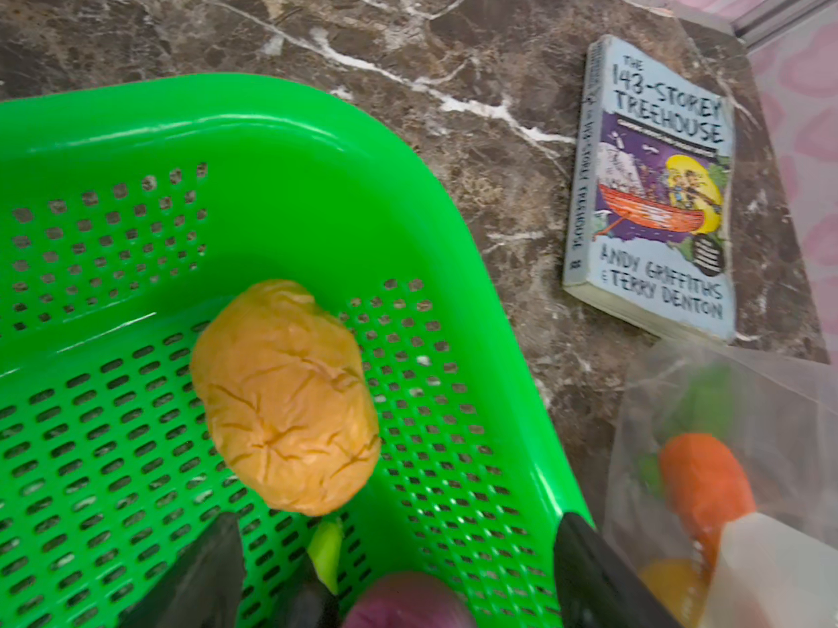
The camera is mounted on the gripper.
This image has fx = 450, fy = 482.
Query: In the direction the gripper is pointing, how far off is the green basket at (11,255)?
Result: 5 cm
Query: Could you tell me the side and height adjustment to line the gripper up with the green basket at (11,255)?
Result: Left by 10 cm, then up by 4 cm
